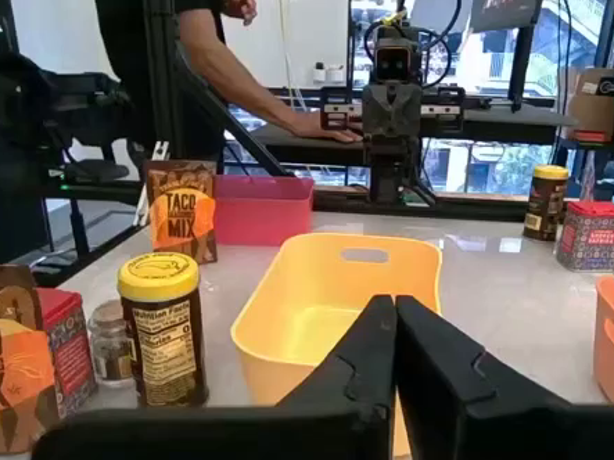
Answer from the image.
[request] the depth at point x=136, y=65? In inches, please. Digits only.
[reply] 32.8
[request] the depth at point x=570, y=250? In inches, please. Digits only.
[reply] 21.4
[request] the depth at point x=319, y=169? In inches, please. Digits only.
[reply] 44.7
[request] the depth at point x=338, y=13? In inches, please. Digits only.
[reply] 119.7
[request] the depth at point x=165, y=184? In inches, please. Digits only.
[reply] 21.3
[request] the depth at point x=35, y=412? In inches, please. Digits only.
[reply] 11.5
